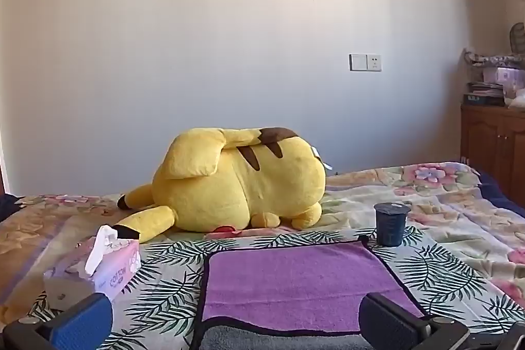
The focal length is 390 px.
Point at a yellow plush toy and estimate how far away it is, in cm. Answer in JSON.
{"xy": [215, 179], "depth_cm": 79.8}
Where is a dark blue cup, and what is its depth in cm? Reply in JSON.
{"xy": [390, 214], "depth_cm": 63.7}
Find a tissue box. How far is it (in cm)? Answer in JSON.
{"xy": [67, 286], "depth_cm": 47.0}
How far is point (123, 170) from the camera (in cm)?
184.0
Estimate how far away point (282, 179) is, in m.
0.822
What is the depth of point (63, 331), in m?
0.098
